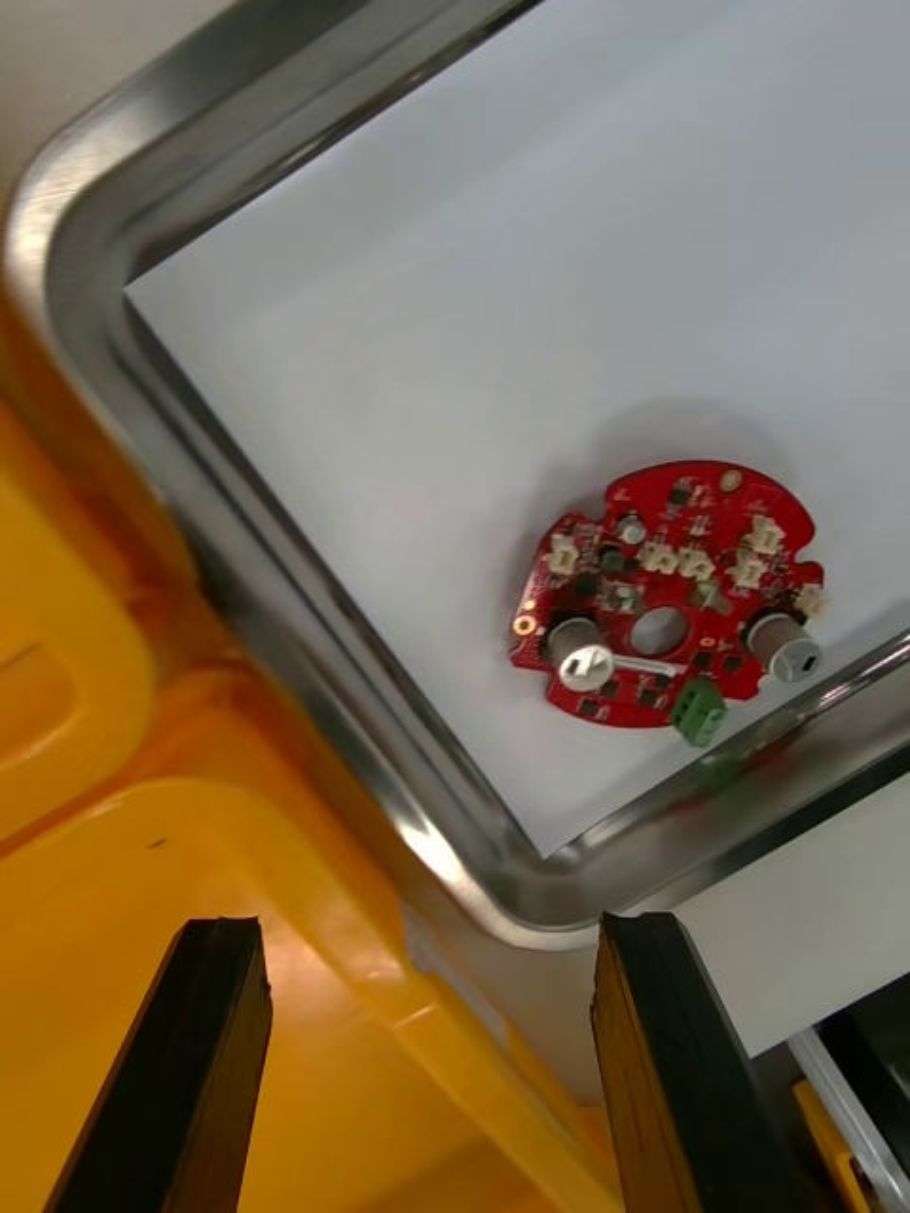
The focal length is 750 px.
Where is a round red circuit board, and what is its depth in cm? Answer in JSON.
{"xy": [719, 550], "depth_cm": 21.1}
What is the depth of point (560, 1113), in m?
0.228
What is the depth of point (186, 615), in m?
0.208
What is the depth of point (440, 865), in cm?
22.0
